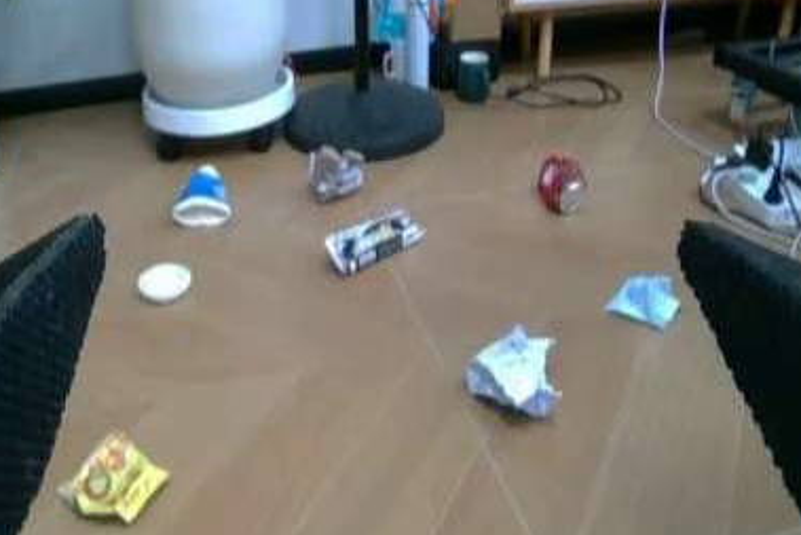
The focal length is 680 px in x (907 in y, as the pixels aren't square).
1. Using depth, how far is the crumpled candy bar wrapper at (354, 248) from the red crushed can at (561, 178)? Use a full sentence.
The distance from the crumpled candy bar wrapper at (354, 248) to the red crushed can at (561, 178) is 45.1 cm.
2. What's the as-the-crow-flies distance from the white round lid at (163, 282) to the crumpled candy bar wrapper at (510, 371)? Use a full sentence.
Measured in 3D, the distance from the white round lid at (163, 282) to the crumpled candy bar wrapper at (510, 371) is 60.8 cm.
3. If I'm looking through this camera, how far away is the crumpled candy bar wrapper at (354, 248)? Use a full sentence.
The crumpled candy bar wrapper at (354, 248) has a depth from the camera of 124.0 cm.
